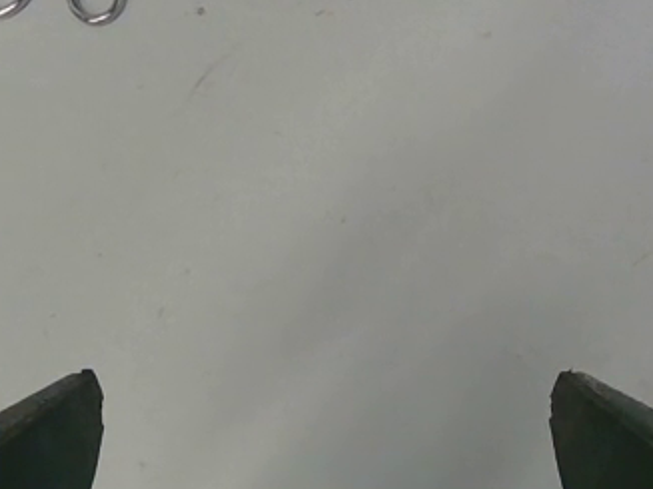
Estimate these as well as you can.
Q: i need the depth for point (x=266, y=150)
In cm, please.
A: 35.2
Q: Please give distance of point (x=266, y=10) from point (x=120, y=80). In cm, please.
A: 7.6
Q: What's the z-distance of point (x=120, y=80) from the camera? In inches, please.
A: 14.6
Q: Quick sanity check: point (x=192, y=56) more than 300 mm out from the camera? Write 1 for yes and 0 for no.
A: 1
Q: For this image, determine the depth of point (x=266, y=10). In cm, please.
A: 37.2
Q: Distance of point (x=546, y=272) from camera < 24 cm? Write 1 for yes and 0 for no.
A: 0
